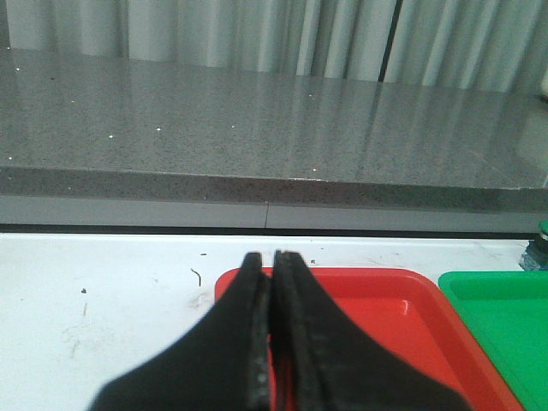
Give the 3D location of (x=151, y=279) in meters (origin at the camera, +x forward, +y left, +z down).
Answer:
(0.503, 0.148, 0.111)

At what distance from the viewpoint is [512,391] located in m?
0.385

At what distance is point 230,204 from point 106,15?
684 millimetres

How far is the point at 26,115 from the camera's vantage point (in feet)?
2.159

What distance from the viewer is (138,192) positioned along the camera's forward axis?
0.551 m

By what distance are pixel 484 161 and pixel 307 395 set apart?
724mm

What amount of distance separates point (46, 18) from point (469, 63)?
1052 mm

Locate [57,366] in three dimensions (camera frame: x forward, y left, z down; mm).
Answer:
(387, 198, 164)

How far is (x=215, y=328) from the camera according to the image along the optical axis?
79 mm

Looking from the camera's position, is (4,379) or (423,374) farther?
(4,379)

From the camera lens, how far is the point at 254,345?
7.5cm

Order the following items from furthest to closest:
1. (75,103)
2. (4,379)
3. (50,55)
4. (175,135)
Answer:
(50,55)
(75,103)
(175,135)
(4,379)

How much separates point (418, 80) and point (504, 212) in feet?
1.999

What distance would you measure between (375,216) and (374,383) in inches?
22.75

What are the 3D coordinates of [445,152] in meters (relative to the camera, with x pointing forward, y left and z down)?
(0.720, -0.291, -0.057)

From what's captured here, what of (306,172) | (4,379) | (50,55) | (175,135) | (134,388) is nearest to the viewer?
(134,388)

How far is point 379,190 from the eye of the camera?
0.595 m

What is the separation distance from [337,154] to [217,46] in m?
0.525

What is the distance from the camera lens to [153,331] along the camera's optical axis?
435mm

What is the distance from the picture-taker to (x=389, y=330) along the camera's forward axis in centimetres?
47.1

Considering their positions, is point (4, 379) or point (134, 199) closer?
point (4, 379)

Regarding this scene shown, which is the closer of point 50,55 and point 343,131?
point 343,131

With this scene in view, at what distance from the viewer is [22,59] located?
0.934 metres
